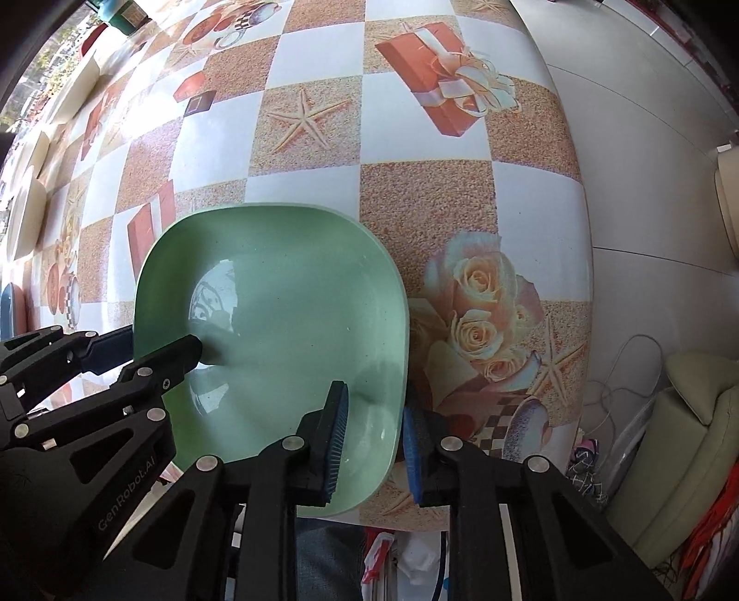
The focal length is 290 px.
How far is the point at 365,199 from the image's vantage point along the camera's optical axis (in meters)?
0.110

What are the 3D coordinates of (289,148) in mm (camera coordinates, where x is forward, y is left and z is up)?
(109, 37, 73)

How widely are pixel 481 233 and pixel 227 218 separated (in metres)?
0.107

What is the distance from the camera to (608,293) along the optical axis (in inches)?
19.62

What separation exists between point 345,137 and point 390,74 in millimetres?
45

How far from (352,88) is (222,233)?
9.2cm

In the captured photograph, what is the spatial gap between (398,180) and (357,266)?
0.129 feet

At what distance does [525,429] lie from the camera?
0.111m

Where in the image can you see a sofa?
(683,453)

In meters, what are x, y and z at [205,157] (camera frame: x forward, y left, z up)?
(0.111, 0.084, 0.078)

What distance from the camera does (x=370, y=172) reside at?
4.27 inches

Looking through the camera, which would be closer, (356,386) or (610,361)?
(356,386)

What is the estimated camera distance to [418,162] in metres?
0.107

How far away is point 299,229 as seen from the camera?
108 mm

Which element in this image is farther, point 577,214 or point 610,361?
point 610,361

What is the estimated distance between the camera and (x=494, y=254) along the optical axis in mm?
107

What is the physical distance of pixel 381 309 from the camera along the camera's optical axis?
0.109 m
